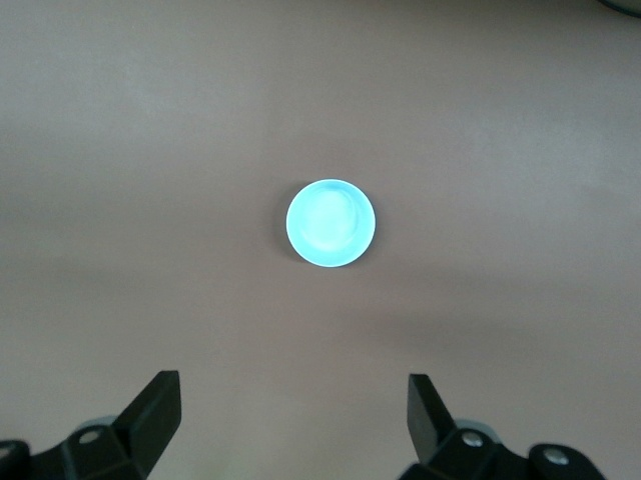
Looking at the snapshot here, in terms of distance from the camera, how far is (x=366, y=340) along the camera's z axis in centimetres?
60.3

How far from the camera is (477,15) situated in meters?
0.52

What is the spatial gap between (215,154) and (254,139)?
0.193ft

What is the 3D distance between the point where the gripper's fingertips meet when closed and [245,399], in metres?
0.50

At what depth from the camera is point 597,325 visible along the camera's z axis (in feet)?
2.00

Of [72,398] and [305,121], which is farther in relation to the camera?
[72,398]

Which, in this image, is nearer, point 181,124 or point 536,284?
point 181,124

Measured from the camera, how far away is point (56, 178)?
0.54m

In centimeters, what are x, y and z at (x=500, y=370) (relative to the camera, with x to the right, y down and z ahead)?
(28.5, 20.8, 61.9)

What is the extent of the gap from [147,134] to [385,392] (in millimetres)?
528

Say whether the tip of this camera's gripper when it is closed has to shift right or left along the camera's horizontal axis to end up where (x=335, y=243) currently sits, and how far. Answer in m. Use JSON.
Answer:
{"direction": "right", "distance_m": 0.028}

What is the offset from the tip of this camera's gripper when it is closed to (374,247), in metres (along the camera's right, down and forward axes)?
(0.086, -0.051, 0.413)

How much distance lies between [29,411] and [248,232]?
0.46 metres

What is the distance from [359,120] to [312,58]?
0.339ft

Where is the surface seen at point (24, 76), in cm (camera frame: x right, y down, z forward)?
(-40.0, -22.1, 51.4)

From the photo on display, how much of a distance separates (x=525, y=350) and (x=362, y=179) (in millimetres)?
380

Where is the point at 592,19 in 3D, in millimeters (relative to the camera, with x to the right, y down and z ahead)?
(368, -304, 525)

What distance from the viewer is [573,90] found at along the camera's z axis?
0.54 metres

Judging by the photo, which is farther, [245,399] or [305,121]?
[245,399]

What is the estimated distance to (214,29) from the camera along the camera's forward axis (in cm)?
51.2

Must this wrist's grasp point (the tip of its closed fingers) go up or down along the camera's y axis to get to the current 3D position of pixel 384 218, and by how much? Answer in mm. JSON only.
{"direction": "up", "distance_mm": 94}

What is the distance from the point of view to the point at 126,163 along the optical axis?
541mm

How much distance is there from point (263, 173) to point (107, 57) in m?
0.26

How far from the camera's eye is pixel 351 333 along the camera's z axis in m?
0.60

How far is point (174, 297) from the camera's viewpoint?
0.58 m
